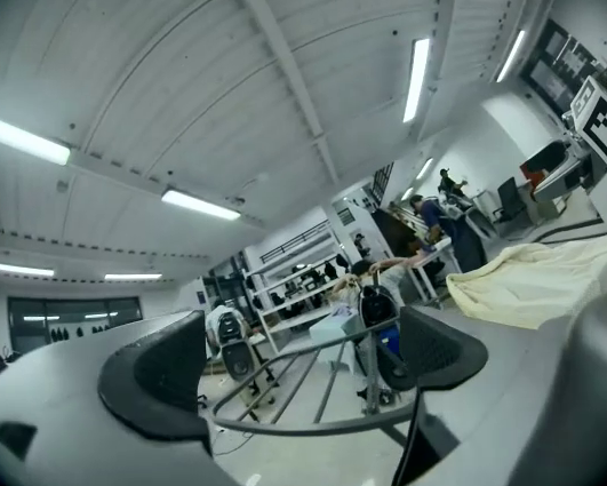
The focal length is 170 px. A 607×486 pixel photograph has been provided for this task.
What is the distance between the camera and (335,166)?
3055 mm

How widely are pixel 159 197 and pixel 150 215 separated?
0.707m

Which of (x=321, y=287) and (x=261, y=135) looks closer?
(x=261, y=135)

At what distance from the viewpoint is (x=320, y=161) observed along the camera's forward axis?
9.015 feet

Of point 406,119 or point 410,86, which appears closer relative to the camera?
point 410,86

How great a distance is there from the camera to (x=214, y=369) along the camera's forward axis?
11.827 feet

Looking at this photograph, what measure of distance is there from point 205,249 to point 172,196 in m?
2.559

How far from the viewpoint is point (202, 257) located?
4.161 m

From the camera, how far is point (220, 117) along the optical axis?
1.349 metres

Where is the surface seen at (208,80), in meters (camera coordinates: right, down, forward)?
(-0.808, -1.349, 0.977)

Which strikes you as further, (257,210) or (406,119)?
(257,210)

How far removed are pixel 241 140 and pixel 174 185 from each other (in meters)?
1.055

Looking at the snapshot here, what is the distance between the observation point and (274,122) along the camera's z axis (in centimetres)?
169.7

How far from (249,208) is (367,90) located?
2709mm

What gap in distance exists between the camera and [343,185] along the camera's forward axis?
3446 millimetres

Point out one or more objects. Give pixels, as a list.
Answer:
- drying rack (312, 429)

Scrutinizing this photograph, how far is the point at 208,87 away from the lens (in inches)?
40.62

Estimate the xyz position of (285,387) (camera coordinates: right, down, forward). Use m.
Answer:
(-0.244, 1.983, 2.020)
